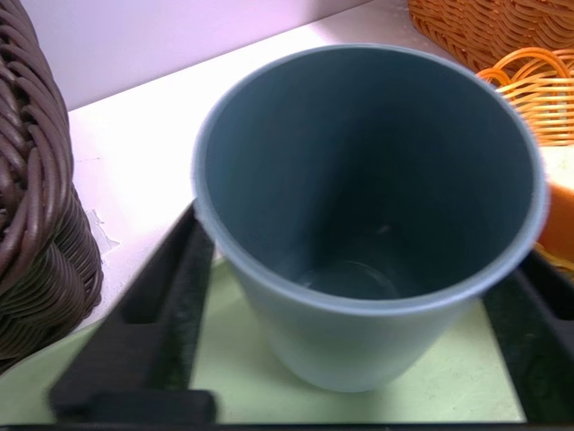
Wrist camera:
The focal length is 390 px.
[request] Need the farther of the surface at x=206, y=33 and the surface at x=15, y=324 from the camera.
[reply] the surface at x=206, y=33
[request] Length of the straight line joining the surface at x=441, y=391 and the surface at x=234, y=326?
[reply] 89 mm
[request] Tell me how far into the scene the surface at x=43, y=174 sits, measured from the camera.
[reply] 96 mm
